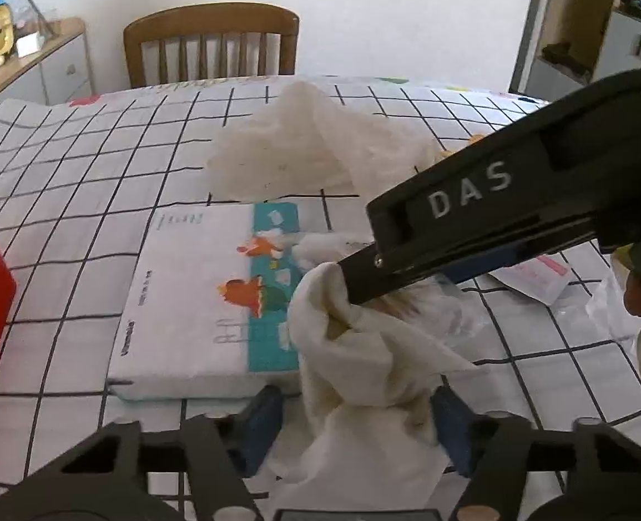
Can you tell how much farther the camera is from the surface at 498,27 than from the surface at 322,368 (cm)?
93.3 centimetres.

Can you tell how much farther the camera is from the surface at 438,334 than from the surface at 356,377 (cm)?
2.5 centimetres.

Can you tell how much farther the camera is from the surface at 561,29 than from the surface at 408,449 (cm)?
221.1 centimetres.

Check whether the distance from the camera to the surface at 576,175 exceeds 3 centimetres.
Yes.

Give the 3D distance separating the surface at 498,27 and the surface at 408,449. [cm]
133.9 centimetres.

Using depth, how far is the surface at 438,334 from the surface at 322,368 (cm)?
5.4 centimetres.

